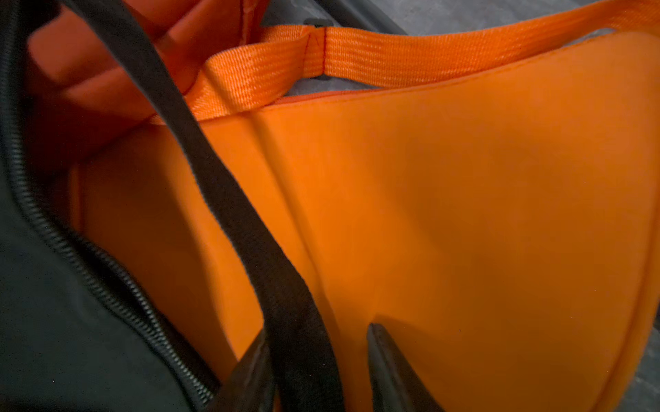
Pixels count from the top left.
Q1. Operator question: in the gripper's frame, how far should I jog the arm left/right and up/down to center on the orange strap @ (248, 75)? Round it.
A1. 4 cm to the left and 9 cm up

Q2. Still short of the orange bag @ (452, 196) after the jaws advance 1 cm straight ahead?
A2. yes

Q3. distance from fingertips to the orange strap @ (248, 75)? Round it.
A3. 12 cm

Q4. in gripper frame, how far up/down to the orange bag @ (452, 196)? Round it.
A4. 5 cm up

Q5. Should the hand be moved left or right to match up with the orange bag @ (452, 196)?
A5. right

